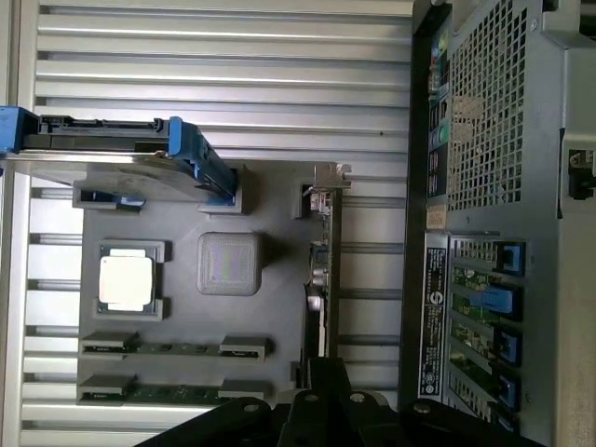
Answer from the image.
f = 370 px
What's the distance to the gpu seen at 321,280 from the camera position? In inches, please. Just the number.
9.4
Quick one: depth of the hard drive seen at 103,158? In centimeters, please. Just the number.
16.1
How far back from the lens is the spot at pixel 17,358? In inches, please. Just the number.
12.4
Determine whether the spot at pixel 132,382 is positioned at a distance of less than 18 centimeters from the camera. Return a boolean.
false
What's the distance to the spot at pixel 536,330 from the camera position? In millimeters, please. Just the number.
157
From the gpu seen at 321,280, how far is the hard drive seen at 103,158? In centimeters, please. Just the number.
14.4
